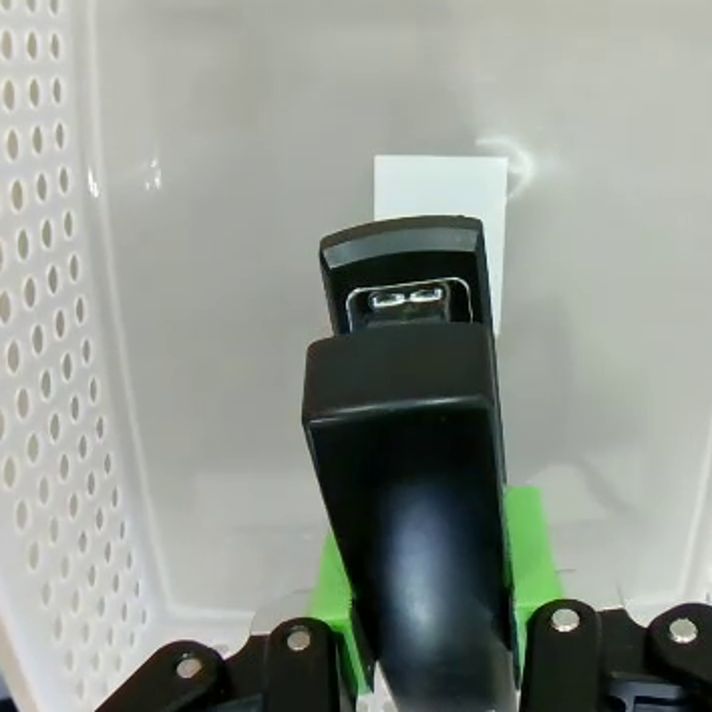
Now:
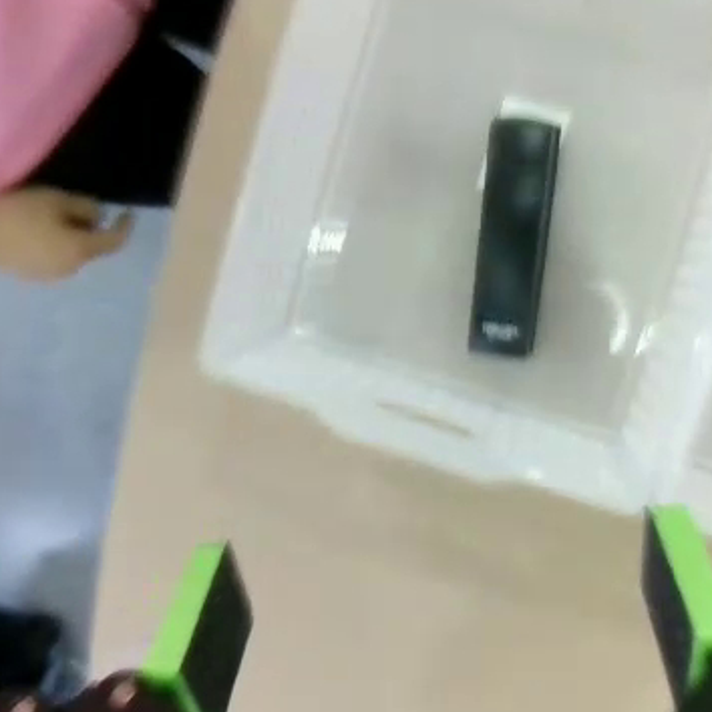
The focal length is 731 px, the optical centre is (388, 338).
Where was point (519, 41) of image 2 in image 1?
[371, 37]
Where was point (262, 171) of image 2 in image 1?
out of view
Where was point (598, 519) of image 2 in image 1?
hidden
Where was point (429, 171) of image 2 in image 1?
[283, 342]
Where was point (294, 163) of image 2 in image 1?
[46, 461]
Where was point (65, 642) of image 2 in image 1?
hidden
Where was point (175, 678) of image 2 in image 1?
on the gripper
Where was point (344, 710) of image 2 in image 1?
out of view
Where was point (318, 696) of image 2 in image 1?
out of view
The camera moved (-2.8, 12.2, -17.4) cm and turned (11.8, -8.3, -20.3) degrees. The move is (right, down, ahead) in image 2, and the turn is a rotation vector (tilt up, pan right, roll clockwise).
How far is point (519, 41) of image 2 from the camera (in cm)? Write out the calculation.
In image 1: (371, 37)
Lens distortion: too large to triangulate
Depth: about 35.4 cm
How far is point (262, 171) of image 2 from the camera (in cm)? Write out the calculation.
In image 1: out of view, so can't triangulate
Depth: about 32.5 cm
